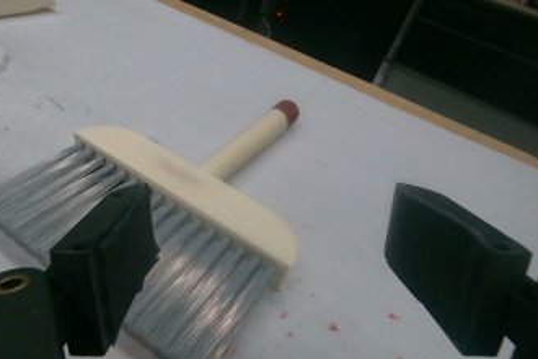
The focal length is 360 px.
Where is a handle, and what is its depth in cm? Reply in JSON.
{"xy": [222, 163], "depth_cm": 24.9}
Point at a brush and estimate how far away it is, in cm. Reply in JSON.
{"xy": [224, 240], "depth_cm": 20.1}
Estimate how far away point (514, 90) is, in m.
1.321
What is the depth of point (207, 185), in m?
0.217
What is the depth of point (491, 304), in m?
0.069
